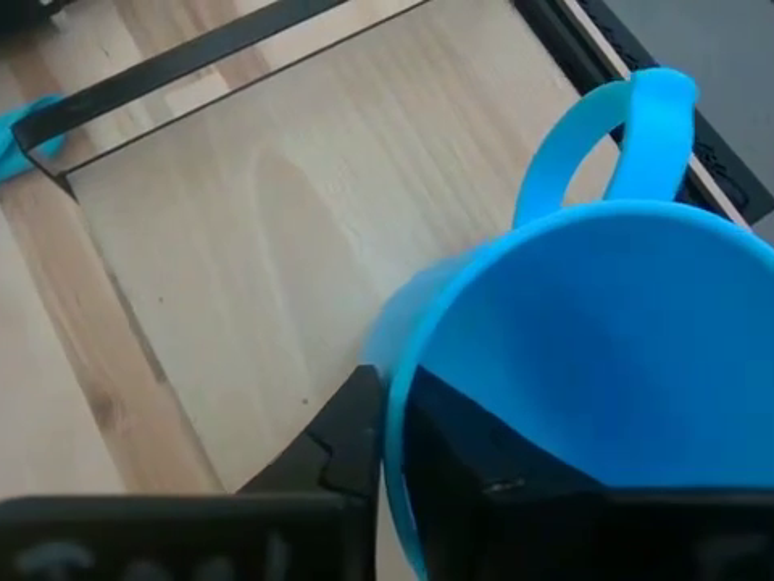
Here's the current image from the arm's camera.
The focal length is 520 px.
To centre the blue cup located at [626, 325] by extending the frame, which side should I extend, left or right?
right
Which of the blue cup located at [626, 325] or the handle located at [647, 104] sits with a smaller gap to the image's upper border?
the handle
